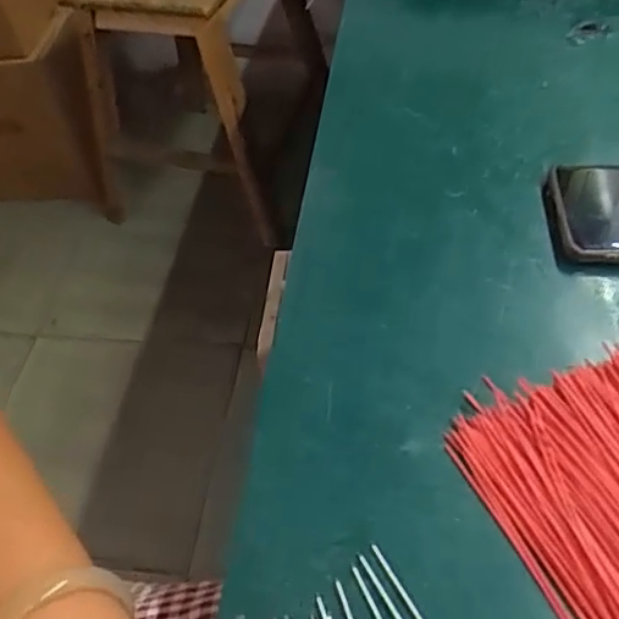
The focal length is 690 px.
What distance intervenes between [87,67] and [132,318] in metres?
0.467

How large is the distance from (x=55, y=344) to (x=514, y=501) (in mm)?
1133

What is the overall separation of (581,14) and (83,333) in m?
1.035

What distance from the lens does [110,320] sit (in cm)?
130.8

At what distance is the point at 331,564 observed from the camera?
0.286 metres

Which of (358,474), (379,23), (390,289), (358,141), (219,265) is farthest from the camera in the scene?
(219,265)

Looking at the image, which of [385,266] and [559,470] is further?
[385,266]

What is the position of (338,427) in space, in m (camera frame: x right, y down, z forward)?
(0.014, 0.056, 0.328)

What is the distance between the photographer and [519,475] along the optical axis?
30.0cm

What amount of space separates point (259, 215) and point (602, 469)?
1002mm

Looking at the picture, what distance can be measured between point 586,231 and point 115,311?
3.539ft

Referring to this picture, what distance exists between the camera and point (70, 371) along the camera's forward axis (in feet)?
4.101

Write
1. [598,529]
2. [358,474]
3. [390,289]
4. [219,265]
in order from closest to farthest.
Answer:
[598,529] → [358,474] → [390,289] → [219,265]

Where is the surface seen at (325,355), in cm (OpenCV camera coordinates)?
(0.8, 2.3, 35.5)

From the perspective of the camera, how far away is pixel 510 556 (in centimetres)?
28.6

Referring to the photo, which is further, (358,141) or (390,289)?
(358,141)

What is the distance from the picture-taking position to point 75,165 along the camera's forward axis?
4.679 feet

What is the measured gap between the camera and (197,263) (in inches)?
50.98

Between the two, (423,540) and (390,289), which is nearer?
(423,540)

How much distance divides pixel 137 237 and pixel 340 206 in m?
1.037

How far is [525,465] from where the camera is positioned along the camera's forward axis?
30.2 cm

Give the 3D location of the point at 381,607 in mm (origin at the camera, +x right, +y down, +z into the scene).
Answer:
(28, 116, 276)

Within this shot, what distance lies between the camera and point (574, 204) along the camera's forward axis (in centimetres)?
38.4
